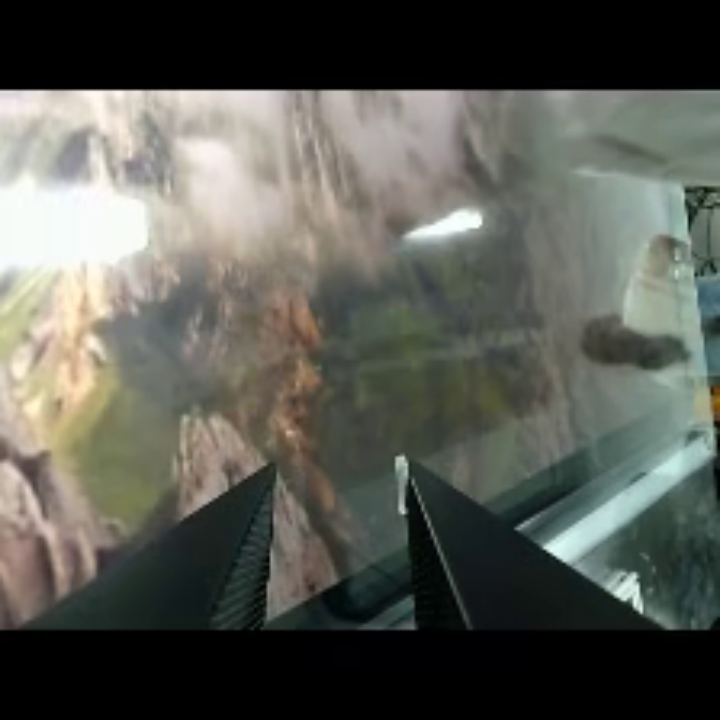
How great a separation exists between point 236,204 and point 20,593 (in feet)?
0.928

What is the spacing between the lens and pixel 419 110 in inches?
26.98

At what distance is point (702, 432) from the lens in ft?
3.743

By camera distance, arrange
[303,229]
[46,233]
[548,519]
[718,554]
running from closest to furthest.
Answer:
[46,233] < [303,229] < [548,519] < [718,554]

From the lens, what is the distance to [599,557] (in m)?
0.898

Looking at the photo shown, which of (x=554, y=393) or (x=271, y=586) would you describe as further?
(x=554, y=393)

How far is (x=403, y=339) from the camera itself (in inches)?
25.86

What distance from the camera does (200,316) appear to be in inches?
20.05

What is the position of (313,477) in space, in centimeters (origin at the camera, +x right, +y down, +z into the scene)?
(-1.7, 7.8, 57.6)

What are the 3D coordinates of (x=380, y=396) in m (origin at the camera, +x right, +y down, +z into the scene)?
(0.037, 0.020, 0.634)

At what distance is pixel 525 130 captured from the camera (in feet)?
2.656

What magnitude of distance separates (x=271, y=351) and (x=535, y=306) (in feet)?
1.210

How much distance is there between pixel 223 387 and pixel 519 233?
1.350ft

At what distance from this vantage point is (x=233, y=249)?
0.532 metres

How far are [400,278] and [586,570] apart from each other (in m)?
0.441

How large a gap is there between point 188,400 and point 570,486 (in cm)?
51.8

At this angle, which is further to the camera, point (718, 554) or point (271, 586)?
point (718, 554)

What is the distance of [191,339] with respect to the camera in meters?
0.503

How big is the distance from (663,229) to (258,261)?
734 millimetres

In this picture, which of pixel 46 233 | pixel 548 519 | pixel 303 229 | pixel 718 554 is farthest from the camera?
pixel 718 554

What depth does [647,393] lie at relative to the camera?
1008 millimetres

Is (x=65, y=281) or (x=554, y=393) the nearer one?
(x=65, y=281)

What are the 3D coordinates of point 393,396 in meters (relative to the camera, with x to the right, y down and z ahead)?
(0.048, 0.020, 0.645)
